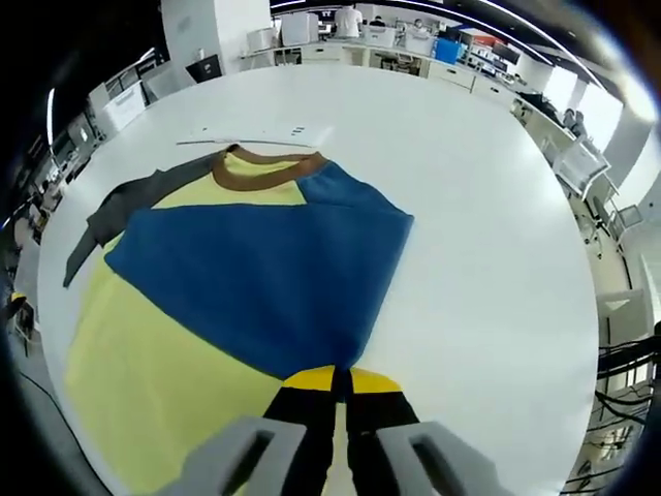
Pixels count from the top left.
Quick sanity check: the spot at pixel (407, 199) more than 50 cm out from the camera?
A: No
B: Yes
A
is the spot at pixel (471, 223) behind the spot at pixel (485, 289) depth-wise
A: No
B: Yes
B
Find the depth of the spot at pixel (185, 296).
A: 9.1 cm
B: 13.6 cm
B
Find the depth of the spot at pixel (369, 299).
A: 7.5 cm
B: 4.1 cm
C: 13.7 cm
C
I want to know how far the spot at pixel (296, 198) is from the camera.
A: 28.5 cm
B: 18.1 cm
B
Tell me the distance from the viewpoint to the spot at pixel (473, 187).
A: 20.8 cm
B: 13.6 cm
A
